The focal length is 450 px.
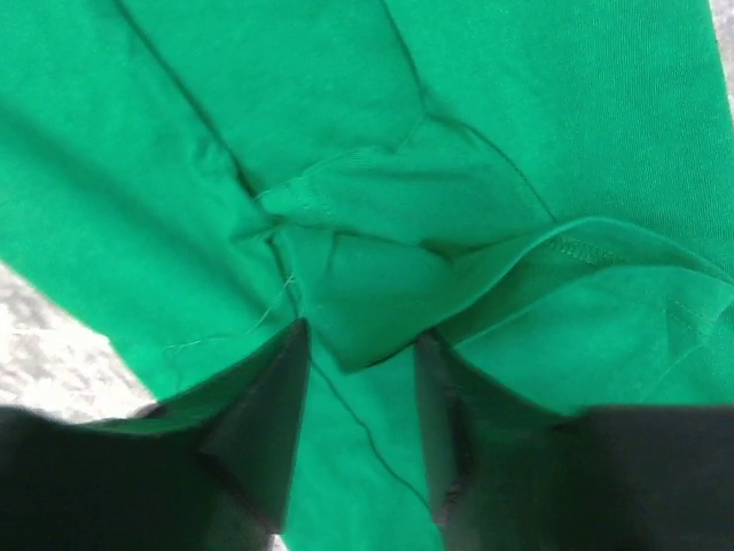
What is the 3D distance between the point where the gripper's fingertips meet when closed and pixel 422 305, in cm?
2.9

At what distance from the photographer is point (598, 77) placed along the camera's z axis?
145 mm

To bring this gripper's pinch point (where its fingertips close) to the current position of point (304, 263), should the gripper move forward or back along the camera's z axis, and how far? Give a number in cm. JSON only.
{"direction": "forward", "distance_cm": 2.2}

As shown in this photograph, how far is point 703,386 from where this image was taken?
0.19 m

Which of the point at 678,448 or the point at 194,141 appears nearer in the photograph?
the point at 678,448

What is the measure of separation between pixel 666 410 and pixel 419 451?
183 millimetres

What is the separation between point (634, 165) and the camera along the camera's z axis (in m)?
0.16

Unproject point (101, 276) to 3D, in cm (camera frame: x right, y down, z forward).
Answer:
(-11.1, 0.1, 18.1)

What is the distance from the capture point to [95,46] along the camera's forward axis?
0.485 ft

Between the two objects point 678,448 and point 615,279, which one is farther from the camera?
point 615,279

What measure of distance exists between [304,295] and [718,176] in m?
0.16

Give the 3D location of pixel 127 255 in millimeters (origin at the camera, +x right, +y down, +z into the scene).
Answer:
(-98, -7, 177)

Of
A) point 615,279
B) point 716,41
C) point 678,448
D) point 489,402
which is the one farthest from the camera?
point 615,279

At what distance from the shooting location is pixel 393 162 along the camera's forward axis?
15.7 centimetres

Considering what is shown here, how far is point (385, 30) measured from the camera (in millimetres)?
142

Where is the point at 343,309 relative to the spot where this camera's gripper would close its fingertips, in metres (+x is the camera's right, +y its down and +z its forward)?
(-0.007, -0.004, 0.027)

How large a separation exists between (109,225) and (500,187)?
148mm

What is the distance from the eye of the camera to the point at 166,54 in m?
0.15

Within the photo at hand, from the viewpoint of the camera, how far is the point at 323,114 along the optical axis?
154 millimetres

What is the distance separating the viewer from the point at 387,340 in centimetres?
17.0

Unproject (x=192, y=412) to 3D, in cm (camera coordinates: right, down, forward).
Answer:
(-3.0, 2.3, 7.4)

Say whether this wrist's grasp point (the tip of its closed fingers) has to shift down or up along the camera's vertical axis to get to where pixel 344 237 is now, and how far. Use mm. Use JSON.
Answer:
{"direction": "up", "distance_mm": 32}

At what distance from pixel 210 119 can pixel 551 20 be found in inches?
4.56

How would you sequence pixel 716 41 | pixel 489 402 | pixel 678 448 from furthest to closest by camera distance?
pixel 716 41 > pixel 489 402 > pixel 678 448

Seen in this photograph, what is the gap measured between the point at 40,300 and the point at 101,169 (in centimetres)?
7.6
